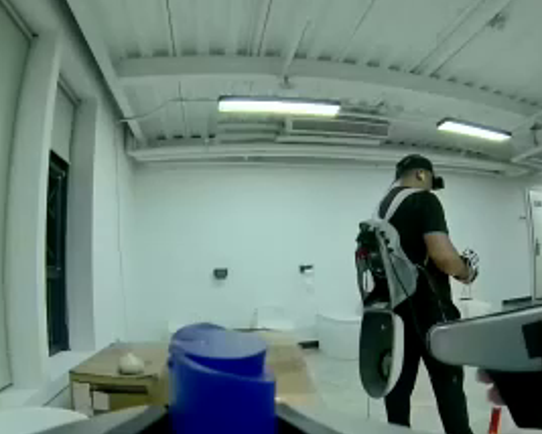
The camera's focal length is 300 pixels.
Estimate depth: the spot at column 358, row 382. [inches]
96.1
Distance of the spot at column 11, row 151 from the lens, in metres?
1.275
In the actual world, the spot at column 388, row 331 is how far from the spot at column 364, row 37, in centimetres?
217.7
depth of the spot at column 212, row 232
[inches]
139.7
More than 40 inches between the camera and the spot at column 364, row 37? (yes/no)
yes
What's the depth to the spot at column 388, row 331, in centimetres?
137.8
